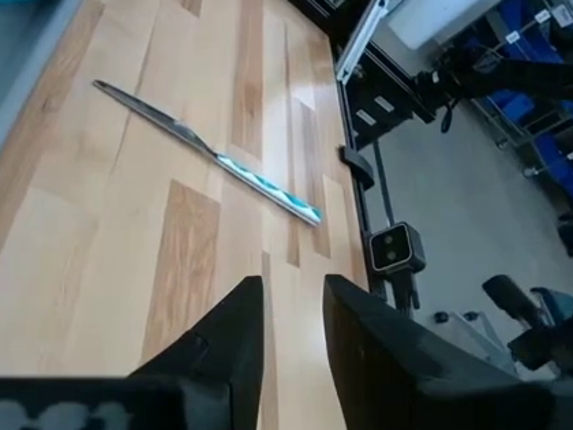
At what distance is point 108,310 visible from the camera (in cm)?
24.4

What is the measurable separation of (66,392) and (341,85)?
67.7 cm

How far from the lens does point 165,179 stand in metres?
0.323

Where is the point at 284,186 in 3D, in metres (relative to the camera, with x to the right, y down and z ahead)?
(-0.003, -0.028, 0.431)

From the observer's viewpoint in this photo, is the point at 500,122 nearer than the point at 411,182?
No

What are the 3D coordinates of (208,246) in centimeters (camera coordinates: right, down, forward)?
(-5.8, 2.3, 32.2)

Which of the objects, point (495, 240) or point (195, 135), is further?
point (495, 240)

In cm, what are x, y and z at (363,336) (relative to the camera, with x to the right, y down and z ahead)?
(1.3, 2.1, 7.7)

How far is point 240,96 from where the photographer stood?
452 millimetres

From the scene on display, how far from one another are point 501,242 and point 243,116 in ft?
12.516

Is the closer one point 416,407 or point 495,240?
point 416,407

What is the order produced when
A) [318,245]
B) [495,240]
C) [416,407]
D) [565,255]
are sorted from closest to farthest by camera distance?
[416,407] → [318,245] → [495,240] → [565,255]

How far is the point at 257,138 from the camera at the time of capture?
1.435ft

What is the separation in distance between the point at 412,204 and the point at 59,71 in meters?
2.743

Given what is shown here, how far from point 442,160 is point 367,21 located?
10.650ft

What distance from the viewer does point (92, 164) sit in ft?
0.927

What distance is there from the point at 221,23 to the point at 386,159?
8.332ft

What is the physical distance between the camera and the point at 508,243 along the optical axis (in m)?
3.873

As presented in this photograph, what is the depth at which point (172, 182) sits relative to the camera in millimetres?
327

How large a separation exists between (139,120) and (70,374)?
19.4cm

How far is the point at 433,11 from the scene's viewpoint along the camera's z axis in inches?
176.02

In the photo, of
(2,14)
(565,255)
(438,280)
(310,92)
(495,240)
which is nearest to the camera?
(2,14)

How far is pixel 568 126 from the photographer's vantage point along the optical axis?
186.78 inches
